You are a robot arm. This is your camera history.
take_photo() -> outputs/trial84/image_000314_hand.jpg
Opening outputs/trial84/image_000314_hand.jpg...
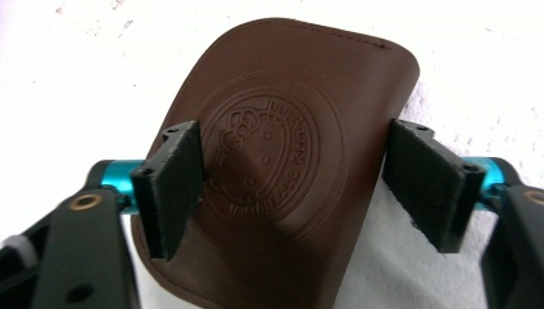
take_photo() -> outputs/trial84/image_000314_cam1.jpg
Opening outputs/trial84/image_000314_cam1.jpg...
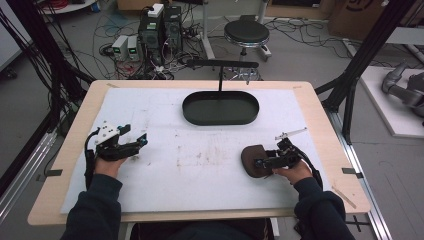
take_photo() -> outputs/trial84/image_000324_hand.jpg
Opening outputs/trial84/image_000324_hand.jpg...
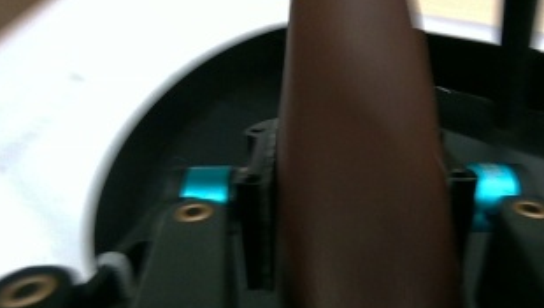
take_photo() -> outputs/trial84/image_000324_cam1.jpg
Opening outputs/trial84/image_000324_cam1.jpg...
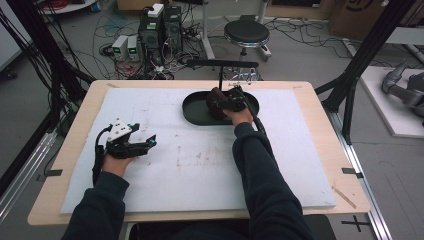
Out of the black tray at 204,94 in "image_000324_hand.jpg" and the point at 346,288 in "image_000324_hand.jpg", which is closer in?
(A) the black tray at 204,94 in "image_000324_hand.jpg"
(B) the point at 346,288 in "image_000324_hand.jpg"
B
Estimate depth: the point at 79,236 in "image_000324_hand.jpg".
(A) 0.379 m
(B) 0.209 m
B
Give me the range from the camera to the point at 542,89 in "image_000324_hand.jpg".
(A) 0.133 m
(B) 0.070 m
A
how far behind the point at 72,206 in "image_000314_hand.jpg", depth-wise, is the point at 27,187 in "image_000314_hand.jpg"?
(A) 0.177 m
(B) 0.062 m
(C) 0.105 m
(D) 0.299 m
C
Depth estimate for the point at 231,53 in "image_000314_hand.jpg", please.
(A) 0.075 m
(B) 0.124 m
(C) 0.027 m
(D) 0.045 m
B
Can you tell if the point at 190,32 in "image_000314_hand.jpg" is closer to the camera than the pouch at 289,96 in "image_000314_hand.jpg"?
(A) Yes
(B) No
B
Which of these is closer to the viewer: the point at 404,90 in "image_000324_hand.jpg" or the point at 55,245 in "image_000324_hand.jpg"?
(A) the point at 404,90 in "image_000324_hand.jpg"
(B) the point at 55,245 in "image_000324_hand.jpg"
A
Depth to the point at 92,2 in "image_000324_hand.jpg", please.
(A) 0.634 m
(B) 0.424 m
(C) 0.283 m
B
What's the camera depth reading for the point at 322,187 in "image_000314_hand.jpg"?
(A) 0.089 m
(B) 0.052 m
A
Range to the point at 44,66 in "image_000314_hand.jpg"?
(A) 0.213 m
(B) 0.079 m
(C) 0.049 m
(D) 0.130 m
A
